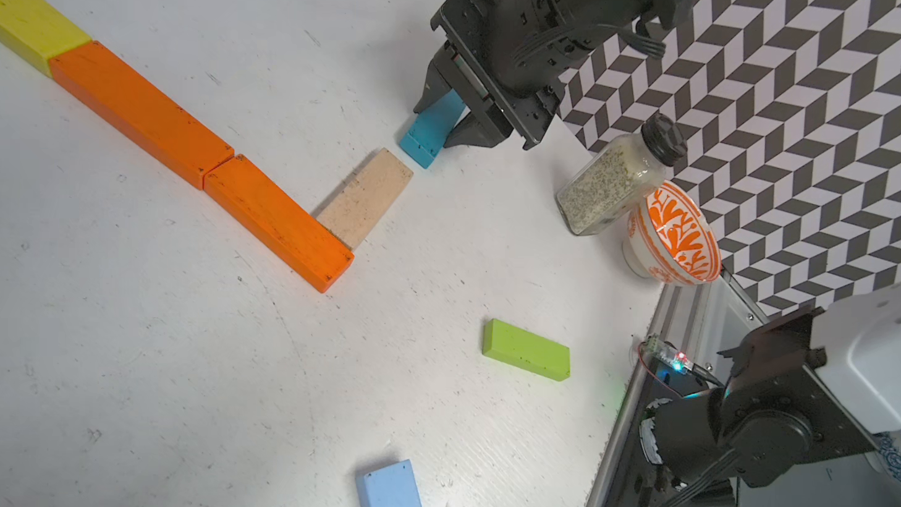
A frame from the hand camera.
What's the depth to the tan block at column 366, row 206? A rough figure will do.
approx. 29 centimeters

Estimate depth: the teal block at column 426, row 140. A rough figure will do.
approx. 34 centimeters

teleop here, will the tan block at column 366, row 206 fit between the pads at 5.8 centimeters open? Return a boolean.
true

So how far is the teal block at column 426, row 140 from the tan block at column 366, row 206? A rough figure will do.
approx. 9 centimeters

